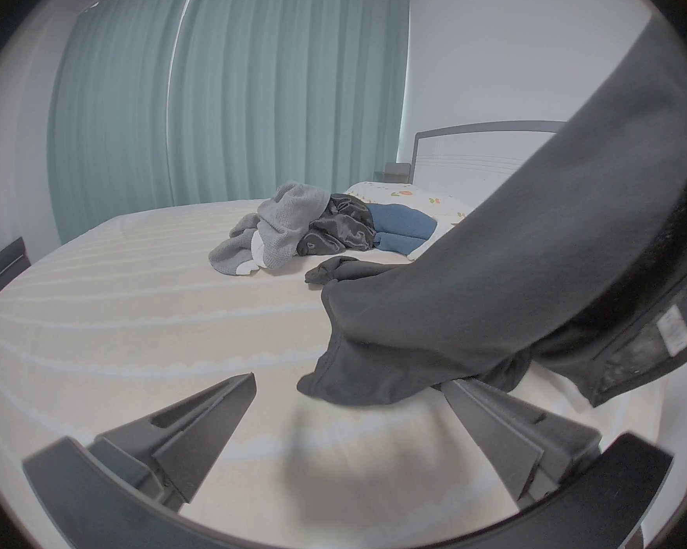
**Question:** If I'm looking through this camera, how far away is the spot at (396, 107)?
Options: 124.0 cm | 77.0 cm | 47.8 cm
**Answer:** 124.0 cm

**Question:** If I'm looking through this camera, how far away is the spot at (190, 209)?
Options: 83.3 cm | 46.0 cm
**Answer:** 83.3 cm

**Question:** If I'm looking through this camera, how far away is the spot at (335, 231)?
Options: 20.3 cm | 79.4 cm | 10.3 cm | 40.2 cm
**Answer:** 40.2 cm

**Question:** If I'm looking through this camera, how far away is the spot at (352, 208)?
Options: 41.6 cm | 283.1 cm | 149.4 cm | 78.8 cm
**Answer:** 41.6 cm

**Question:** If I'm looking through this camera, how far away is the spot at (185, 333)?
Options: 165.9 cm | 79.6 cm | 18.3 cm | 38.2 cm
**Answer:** 18.3 cm

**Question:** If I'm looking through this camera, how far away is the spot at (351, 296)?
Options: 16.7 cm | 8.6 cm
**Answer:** 16.7 cm

